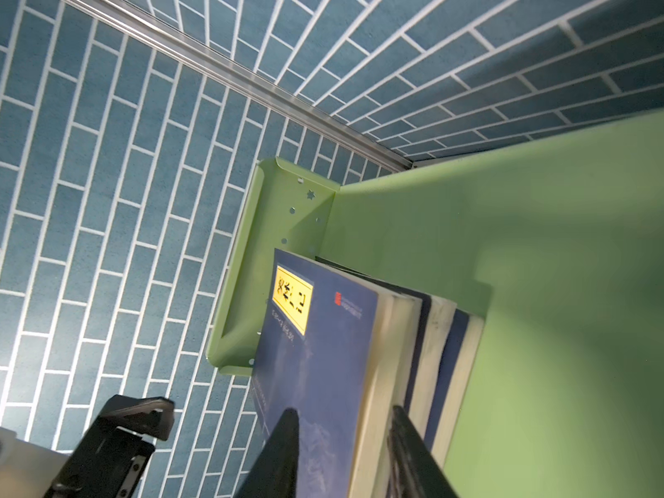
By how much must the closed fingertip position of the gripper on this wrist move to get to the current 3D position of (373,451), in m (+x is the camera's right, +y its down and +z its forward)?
(0.015, 0.021, 0.015)

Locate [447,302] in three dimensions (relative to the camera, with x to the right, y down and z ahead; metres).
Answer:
(0.050, 0.022, 0.119)

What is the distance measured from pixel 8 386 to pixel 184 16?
646 mm

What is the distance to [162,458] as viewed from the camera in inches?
23.77

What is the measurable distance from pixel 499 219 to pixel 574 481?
0.298 ft

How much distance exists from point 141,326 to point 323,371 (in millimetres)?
561

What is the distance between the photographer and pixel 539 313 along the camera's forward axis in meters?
0.102

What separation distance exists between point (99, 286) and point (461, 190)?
0.622 metres

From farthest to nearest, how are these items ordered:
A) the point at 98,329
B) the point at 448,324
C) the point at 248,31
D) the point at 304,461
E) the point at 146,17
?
the point at 98,329 > the point at 146,17 > the point at 248,31 > the point at 304,461 > the point at 448,324

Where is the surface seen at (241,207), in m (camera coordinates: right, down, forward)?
(-0.187, -0.079, 0.593)

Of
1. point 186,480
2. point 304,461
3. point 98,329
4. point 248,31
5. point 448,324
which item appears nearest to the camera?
point 448,324

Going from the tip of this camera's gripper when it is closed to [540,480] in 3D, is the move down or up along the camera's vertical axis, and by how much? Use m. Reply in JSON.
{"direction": "down", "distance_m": 0.018}

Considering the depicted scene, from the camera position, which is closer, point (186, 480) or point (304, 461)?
point (304, 461)

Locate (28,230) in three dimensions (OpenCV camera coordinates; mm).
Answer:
(-495, -28, 472)

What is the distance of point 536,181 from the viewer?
116 mm

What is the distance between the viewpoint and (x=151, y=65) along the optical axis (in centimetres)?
50.6

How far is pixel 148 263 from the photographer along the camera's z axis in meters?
0.543

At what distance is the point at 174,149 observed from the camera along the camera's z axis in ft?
1.755

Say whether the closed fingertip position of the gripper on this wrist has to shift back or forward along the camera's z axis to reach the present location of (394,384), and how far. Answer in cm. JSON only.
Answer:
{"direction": "forward", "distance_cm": 1.8}

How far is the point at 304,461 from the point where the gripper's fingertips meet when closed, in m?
0.071

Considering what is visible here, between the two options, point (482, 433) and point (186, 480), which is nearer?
point (482, 433)

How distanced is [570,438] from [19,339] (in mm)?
735

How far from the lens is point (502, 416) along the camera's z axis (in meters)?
0.104

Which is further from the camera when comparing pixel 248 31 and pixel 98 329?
pixel 98 329

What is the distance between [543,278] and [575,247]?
1.4 cm

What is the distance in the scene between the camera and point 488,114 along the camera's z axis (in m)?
0.406

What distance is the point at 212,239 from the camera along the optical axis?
22.82 inches
